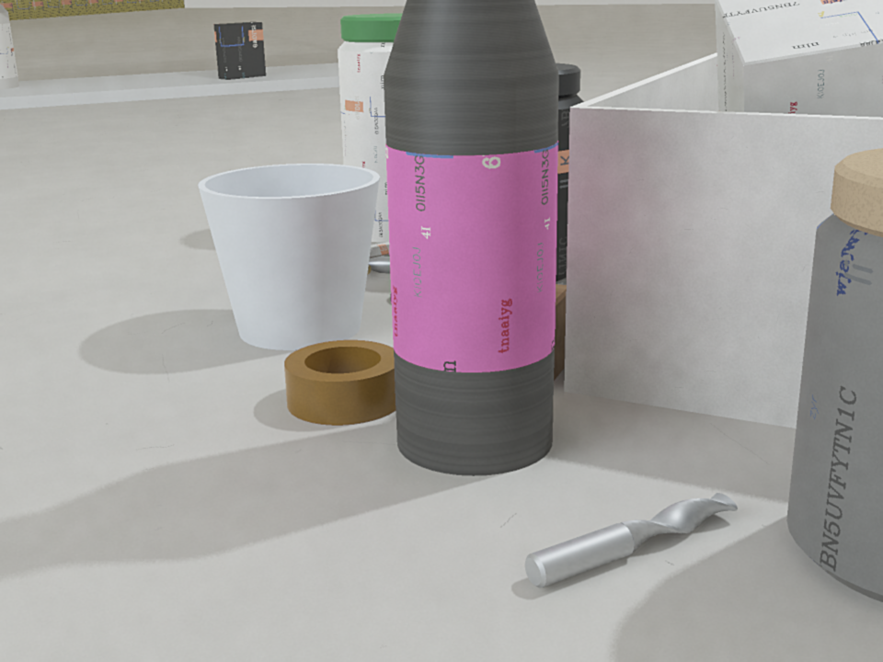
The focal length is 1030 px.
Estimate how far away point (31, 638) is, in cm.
28.5
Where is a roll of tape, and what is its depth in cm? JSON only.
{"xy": [340, 390], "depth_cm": 41.0}
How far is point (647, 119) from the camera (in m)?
0.392
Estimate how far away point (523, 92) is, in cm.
33.1
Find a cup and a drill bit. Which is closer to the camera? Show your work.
Cup: pixel (293, 249), depth ≈ 47.4 cm
Drill bit: pixel (619, 540), depth ≈ 31.2 cm
Compare the depths: 31.2 < 47.4
Closer: drill bit
